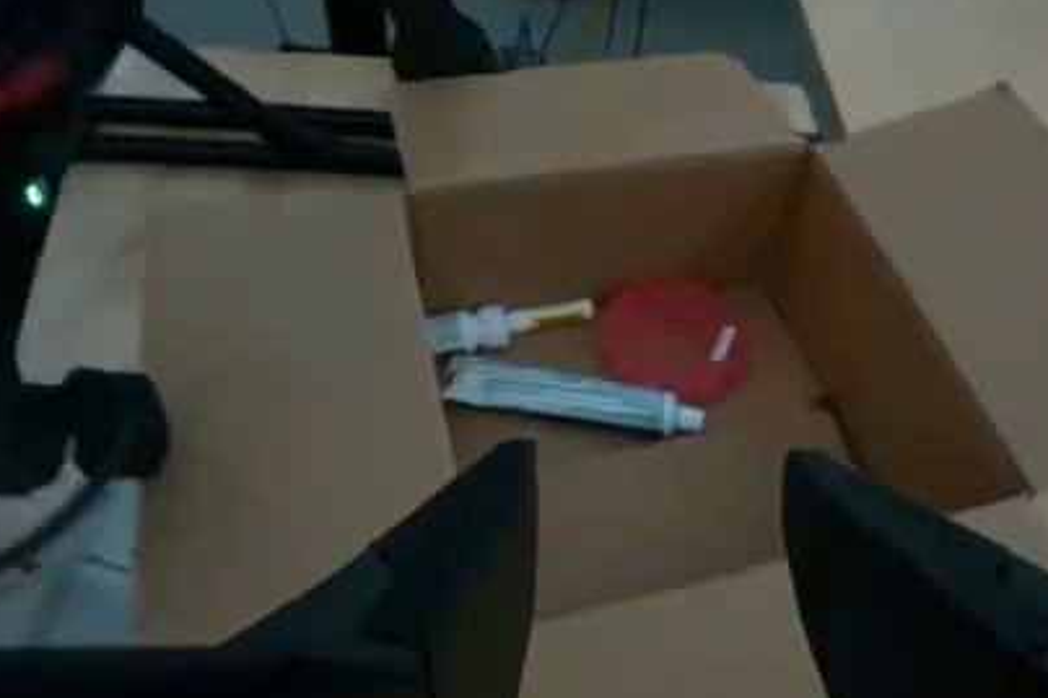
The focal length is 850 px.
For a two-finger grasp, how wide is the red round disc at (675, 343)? Around 126 millimetres
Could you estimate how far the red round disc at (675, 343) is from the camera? Around 685 millimetres
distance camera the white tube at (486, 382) Around 653 millimetres
